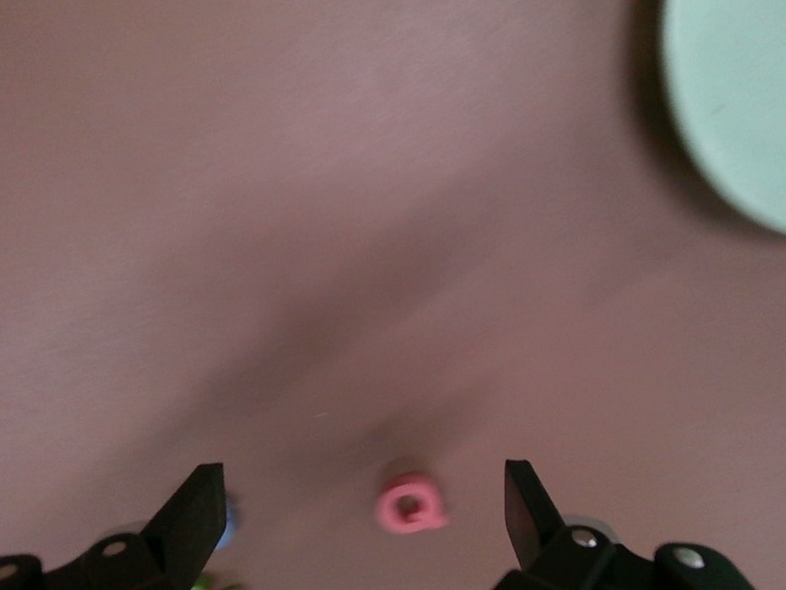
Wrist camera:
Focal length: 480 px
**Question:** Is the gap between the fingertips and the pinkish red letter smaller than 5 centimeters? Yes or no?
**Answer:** No.

